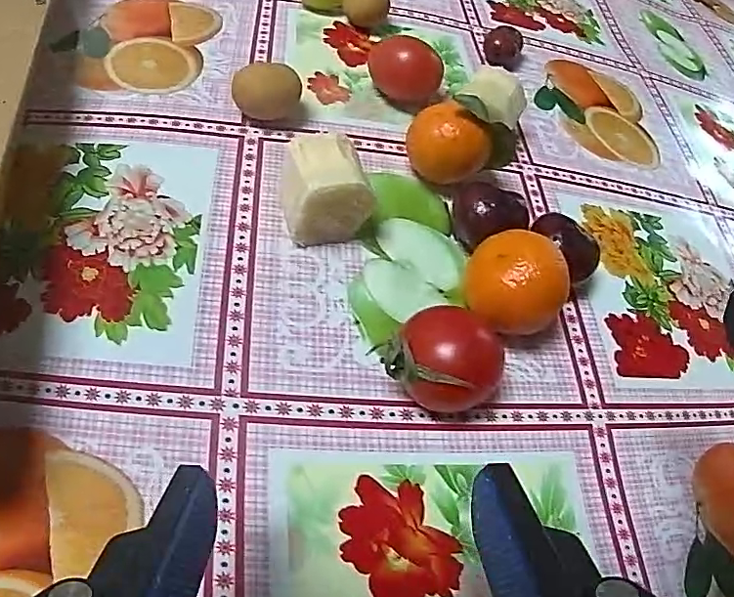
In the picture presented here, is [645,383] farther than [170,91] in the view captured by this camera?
No

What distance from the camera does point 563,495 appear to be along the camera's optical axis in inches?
6.95

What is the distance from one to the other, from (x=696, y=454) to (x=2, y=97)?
31.6 centimetres

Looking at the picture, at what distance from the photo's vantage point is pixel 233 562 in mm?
143

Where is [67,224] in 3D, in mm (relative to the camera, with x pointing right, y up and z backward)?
(-105, 27, -193)

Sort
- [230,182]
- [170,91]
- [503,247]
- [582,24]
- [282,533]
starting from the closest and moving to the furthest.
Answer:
[282,533] < [503,247] < [230,182] < [170,91] < [582,24]

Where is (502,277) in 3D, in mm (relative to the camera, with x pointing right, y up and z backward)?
(43, 7, -190)

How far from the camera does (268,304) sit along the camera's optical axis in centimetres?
19.5

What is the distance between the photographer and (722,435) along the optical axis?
20.5cm

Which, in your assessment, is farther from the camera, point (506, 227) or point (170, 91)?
point (170, 91)

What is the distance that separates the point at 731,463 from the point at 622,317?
7.5 centimetres

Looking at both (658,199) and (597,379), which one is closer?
(597,379)

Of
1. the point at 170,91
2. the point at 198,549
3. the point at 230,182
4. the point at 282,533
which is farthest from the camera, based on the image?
the point at 170,91

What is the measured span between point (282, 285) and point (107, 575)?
130 mm

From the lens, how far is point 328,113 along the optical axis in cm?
25.6

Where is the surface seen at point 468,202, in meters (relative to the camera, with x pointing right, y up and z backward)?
(0.037, 0.035, -0.217)

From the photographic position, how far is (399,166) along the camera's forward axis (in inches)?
9.71

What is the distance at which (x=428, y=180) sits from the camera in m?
0.245

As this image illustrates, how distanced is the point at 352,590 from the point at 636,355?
0.142m

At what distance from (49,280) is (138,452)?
0.068 metres

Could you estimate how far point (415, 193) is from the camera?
0.239 m

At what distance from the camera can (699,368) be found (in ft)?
0.725

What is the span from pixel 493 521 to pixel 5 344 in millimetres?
150
